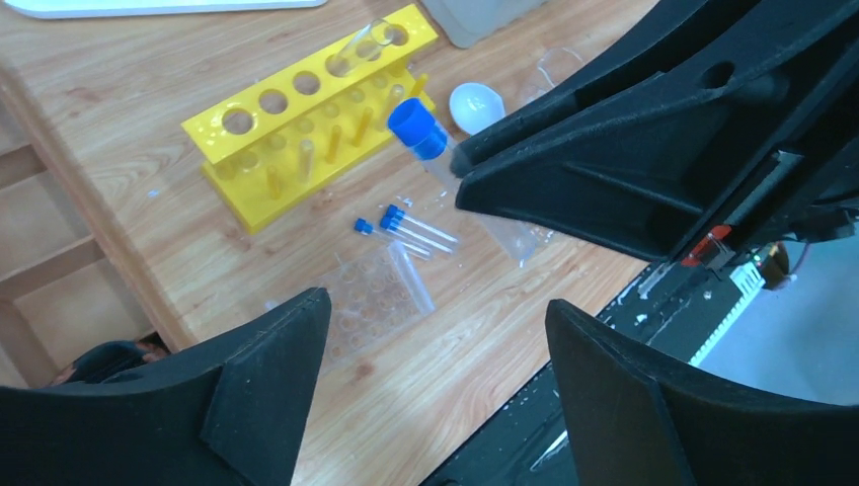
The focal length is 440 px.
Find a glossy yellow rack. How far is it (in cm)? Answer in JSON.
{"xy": [305, 149], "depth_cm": 34.8}
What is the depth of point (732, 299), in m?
0.562
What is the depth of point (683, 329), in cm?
52.8
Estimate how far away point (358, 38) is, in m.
0.374
